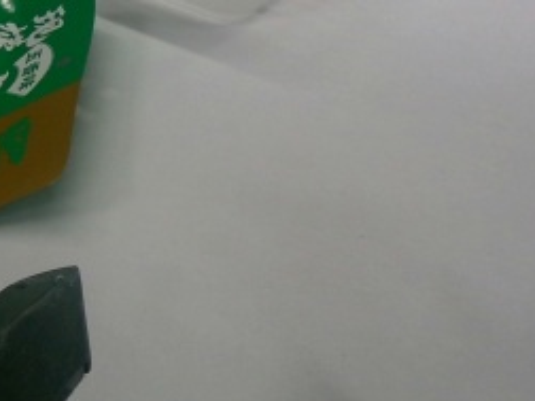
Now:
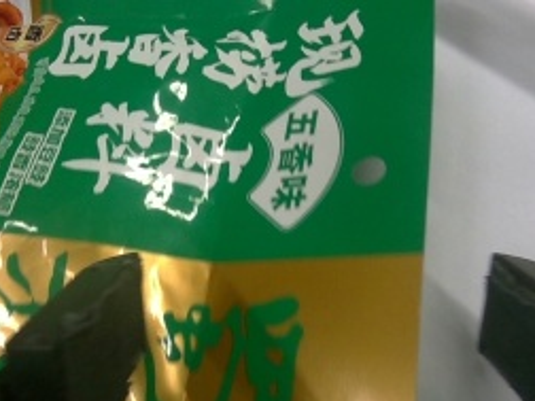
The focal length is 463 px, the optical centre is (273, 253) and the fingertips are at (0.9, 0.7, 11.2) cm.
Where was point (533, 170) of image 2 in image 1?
[168, 71]
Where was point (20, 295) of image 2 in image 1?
out of view
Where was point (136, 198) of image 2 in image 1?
out of view
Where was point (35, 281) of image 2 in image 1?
out of view
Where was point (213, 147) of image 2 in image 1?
out of view
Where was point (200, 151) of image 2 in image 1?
out of view
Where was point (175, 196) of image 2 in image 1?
out of view
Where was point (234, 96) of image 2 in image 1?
out of view
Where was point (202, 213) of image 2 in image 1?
out of view
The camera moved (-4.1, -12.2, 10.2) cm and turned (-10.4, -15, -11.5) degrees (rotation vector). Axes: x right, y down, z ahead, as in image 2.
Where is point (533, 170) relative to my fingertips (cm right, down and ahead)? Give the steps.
In image 1: (168, 71)
Lens distortion: small
With the camera's turn undone = (168, 71) rotated by (10.4, 15, 11.5) degrees = (337, -38)
Parallax in y = -38 - 170 = -208 px
Pixels from centre = -38 - 253 = -291 px
Depth = (focal length * move down - pixels from centre * move ahead) / parallax = (463 * (-12.2) - (-291) * 10.2) / (-208) = (-5648.6 - (-2968.2)) / (-208) = -2680.4 / (-208) = 12.9 cm
Right of the camera = (x - centre x) * depth / focal length = (533 - 273) * 12.9 / 463 = 7.2 cm
Down from the camera = (y - centre y) * depth / focal length = (170 - 253) * 12.9 / 463 = -2.3 cm
Offset = (right, down, depth) - fingertips = (7.2, -2.3, 12.9) - (0.9, 0.7, 11.2) = (6.3, -3.0, 1.7) cm
Between the fingers? no
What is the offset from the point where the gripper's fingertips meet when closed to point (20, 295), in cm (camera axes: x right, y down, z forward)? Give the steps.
In image 1: out of view, so can't triangulate
Estimated depth: about 12.0 cm
Right of the camera = (x - centre x) * depth / focal length = (20 - 273) * 12.0 / 463 = -6.6 cm
Down from the camera = (y - centre y) * depth / focal length = (295 - 253) * 12.0 / 463 = 1.1 cm
Offset = (right, down, depth) - fingertips = (-6.6, 1.1, 12.0) - (0.9, 0.7, 11.2) = (-7.5, 0.4, 0.8) cm
Between the fingers? no
